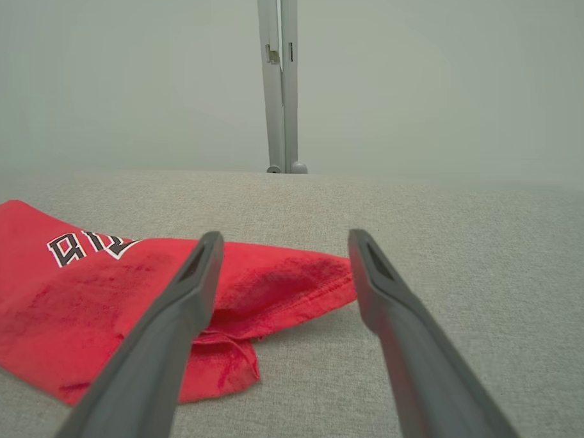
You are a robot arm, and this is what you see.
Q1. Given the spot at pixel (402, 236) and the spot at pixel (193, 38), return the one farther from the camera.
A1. Farther: the spot at pixel (193, 38)

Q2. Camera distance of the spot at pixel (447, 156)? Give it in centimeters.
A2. The depth is 71.7 centimeters.

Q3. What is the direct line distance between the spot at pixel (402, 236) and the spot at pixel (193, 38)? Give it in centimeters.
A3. Estimated: 58.4 centimeters.

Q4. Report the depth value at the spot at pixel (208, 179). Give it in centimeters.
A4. It's about 45.5 centimeters away.

